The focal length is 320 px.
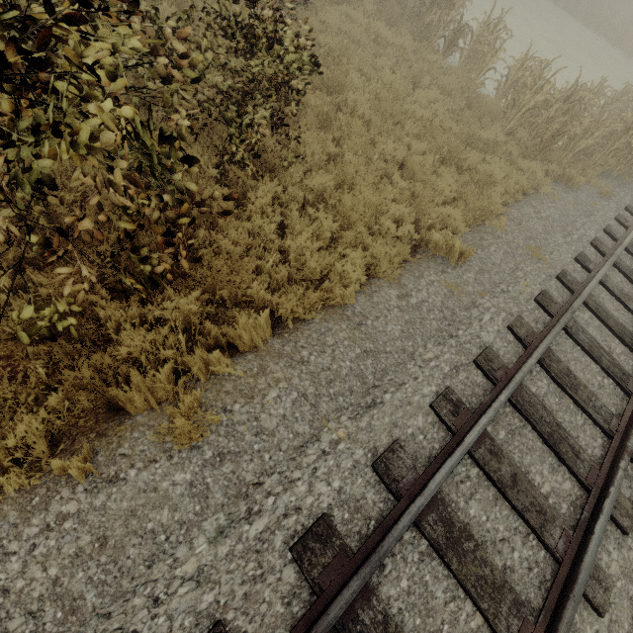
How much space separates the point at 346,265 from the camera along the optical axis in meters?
4.66

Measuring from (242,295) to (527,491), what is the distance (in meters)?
4.08

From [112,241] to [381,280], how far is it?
11.9 ft

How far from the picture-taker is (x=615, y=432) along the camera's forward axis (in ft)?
14.2

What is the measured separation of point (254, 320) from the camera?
12.6 feet

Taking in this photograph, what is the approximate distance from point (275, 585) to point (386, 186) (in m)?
6.43

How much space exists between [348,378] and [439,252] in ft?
10.1

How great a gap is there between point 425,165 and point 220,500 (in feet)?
24.4

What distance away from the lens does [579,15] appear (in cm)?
2909

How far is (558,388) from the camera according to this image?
4488mm

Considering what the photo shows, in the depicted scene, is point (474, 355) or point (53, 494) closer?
point (53, 494)

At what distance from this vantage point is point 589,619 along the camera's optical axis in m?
3.09

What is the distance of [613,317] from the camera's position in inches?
224

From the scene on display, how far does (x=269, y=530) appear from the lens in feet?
8.69

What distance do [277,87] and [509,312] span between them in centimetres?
474

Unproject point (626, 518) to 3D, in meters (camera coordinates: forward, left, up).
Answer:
(3.72, -3.64, -2.38)

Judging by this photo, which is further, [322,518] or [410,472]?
[410,472]

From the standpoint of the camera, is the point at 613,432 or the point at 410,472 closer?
the point at 410,472

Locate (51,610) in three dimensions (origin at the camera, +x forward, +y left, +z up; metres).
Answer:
(2.16, 1.81, -2.01)

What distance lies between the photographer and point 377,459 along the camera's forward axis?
3.16 metres

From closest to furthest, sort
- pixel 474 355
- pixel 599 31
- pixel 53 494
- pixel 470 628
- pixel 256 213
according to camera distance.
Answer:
pixel 53 494 < pixel 470 628 < pixel 474 355 < pixel 256 213 < pixel 599 31

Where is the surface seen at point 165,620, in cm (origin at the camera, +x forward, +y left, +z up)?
(221, 105, -213)

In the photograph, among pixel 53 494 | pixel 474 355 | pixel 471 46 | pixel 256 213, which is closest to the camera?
pixel 53 494
